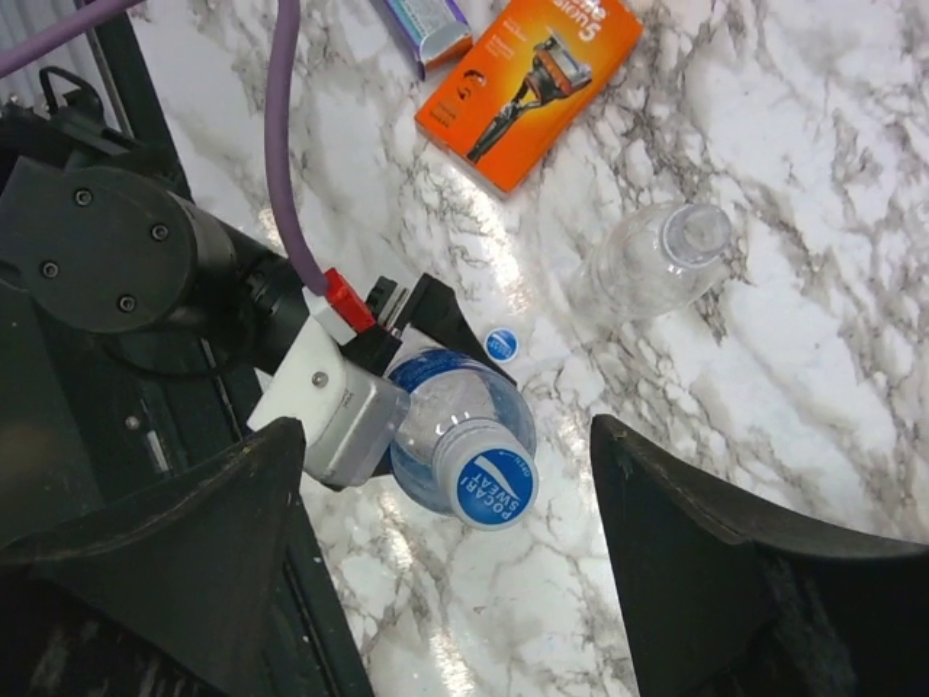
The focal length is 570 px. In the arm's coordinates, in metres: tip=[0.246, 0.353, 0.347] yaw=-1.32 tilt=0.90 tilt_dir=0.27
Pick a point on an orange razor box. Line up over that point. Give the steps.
Orange razor box: at (549, 54)
Spot straight below the gripper: (454, 410)
Gap right in the picture ≈ 0.068 m
Gap up in the picture ≈ 0.271 m
Picture right, in the arm's axes = (cos(yaw), sin(yaw)) = (cos(-1.32), sin(-1.32)) = (0.248, -0.969)
Picture up, in the arm's axes = (-sin(yaw), cos(yaw)) = (0.969, 0.248)
Move = gap right × picture right + gap up × picture up = 0.068 × (0.248, -0.969) + 0.271 × (0.969, 0.248) = (0.279, 0.001) m
New position = tip + move = (0.246, 0.353) + (0.279, 0.001) = (0.525, 0.354) m
Length of the move = √(0.279² + 0.001²) = 0.279 m
Already lined up (within 0.02 m)? 0.279 ≥ 0.02, so no
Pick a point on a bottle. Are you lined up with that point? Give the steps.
Bottle: at (462, 449)
Spot straight below the gripper: (454, 410)
Gap right in the picture ≈ 0.004 m
Gap up in the picture ≈ -0.010 m
Picture right, in the arm's axes = (cos(yaw), sin(yaw)) = (cos(-1.32), sin(-1.32)) = (0.248, -0.969)
Picture up, in the arm's axes = (-sin(yaw), cos(yaw)) = (0.969, 0.248)
Move = gap right × picture right + gap up × picture up = 0.004 × (0.248, -0.969) + (-0.010) × (0.969, 0.248) = (-0.009, -0.006) m
New position = tip + move = (0.246, 0.353) + (-0.009, -0.006) = (0.237, 0.347) m
Length of the move = √((-0.009)² + (-0.006)²) = 0.011 m
Lined up (within 0.02 m)? 0.011 < 0.02, so yes
